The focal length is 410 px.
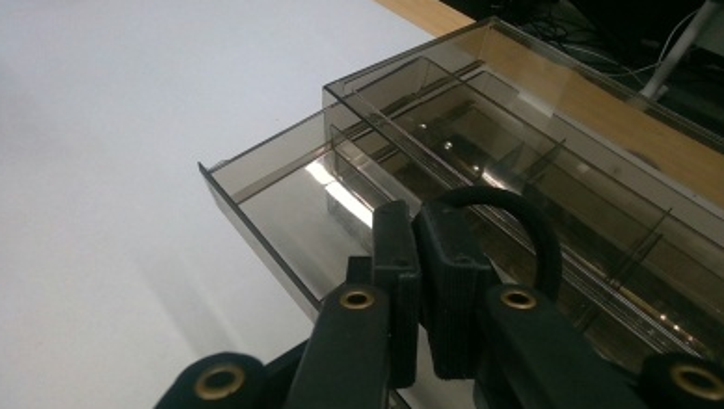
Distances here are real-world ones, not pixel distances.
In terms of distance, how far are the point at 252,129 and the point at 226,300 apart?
0.149 m

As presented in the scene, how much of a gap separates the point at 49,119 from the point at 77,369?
8.50 inches

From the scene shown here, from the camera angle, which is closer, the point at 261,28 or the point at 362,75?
the point at 362,75

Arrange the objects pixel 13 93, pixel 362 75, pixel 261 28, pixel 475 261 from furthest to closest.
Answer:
1. pixel 261 28
2. pixel 13 93
3. pixel 362 75
4. pixel 475 261

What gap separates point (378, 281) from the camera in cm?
7.8

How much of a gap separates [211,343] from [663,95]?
5.937 feet

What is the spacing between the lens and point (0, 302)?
229 mm

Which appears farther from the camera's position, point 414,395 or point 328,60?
point 328,60

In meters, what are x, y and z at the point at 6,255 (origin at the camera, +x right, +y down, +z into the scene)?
(-0.215, 0.031, 0.247)

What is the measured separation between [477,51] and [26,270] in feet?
0.999

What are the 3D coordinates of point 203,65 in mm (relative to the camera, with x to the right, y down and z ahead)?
(-147, -129, 379)

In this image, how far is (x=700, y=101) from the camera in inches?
57.92

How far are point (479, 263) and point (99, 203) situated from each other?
0.929 ft

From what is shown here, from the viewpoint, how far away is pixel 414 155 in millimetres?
174

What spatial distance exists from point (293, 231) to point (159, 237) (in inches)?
3.35

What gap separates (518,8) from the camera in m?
1.766

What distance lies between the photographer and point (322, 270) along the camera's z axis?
0.250 meters

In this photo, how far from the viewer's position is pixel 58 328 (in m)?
0.222

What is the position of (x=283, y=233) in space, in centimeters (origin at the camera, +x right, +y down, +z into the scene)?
(-5.1, 1.9, 26.7)

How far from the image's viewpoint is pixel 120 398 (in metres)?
0.201

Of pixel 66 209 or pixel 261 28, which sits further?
pixel 261 28

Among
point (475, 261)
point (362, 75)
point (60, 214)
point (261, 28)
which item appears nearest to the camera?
point (475, 261)

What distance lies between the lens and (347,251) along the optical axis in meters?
0.259
